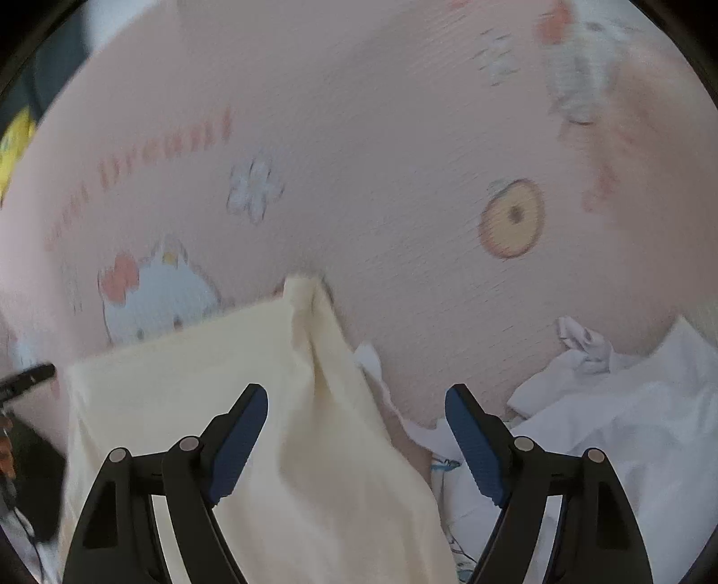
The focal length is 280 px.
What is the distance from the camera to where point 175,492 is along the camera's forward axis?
0.149 feet

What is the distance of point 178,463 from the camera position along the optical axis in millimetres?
56

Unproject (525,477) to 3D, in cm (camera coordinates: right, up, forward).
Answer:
(4.5, -4.6, 5.3)

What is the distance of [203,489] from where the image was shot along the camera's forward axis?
0.054 metres

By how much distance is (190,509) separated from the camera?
0.042 metres

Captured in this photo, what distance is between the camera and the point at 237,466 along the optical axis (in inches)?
2.94

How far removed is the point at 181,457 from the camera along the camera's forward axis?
0.193ft

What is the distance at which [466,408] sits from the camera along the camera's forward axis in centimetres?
8.7

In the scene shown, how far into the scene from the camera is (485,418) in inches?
3.16

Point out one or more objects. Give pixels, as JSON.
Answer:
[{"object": "bedspread", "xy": [404, 157]}, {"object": "dark folded garment", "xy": [27, 472]}]
